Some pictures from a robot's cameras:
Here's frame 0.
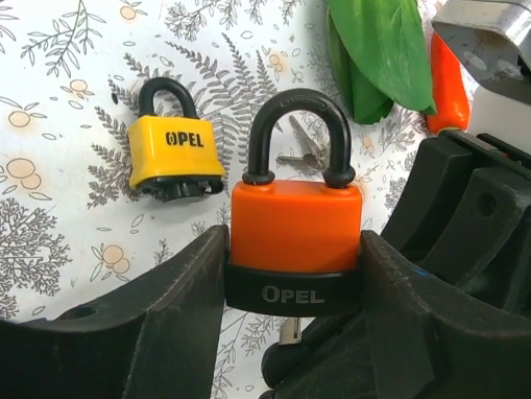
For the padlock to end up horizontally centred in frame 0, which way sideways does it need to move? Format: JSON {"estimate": "right"}
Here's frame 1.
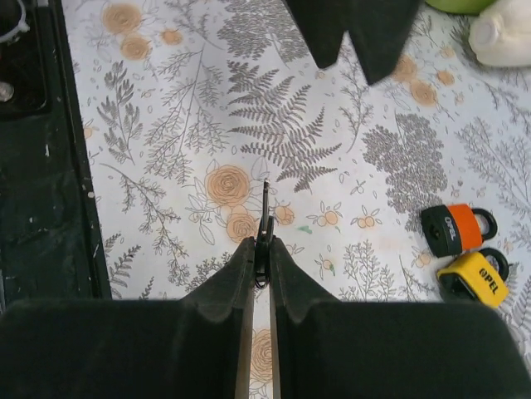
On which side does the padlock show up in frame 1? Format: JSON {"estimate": "right"}
